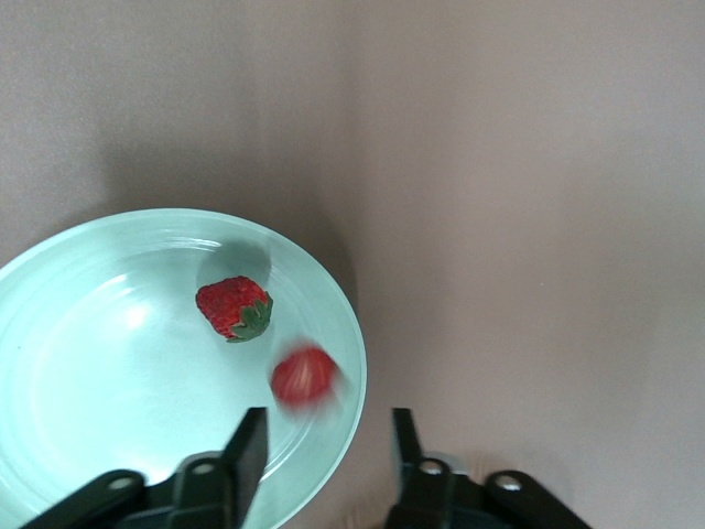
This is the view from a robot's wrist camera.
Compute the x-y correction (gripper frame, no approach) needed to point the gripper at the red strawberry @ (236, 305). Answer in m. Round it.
0.05 m left and 0.04 m up.
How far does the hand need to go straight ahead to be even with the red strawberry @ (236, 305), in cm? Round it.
Around 5 cm.
